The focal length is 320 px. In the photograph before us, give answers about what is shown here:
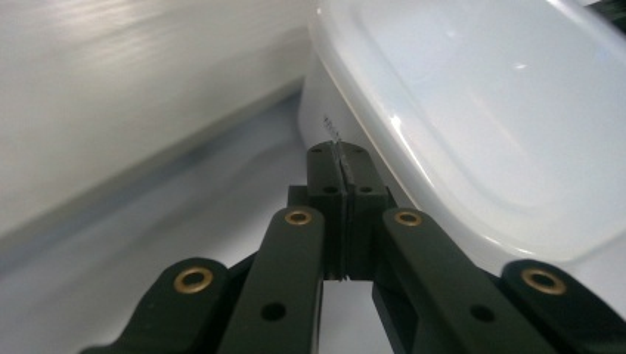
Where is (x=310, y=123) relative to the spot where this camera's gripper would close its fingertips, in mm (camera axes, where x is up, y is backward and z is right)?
(26, -34, -11)

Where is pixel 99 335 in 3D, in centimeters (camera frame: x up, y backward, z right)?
(-5.0, -10.1, -6.8)

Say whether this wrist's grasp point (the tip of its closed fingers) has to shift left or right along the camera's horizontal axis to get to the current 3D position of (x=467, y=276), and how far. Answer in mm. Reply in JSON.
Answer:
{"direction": "right", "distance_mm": 18}

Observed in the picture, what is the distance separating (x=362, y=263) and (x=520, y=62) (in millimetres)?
112

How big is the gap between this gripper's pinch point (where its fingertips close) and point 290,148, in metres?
0.047

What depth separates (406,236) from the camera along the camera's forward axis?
0.229 ft

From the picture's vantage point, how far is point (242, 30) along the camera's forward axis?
0.533 feet

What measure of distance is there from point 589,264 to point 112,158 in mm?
212

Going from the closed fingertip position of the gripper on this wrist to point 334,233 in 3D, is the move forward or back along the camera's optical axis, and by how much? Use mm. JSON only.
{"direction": "back", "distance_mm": 27}

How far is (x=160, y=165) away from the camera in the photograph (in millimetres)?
130

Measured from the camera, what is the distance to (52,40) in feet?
0.445

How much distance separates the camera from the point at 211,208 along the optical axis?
0.422 feet

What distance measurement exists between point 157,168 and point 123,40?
2.51 inches

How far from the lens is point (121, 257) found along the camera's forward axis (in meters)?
0.113

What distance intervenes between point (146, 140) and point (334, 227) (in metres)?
0.083

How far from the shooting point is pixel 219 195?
13.2 centimetres

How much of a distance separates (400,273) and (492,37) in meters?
0.122

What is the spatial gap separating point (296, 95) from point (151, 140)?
75mm

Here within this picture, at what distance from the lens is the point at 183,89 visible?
0.451 feet

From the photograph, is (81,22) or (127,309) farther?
(81,22)

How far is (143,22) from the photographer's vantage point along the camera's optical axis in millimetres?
151

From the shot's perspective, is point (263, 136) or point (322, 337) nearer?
point (322, 337)

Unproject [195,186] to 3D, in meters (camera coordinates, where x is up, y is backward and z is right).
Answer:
(-0.004, -0.132, -0.048)

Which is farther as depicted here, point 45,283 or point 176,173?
point 176,173

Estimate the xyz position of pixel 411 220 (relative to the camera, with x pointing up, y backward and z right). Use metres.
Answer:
(-0.011, -0.078, 0.024)
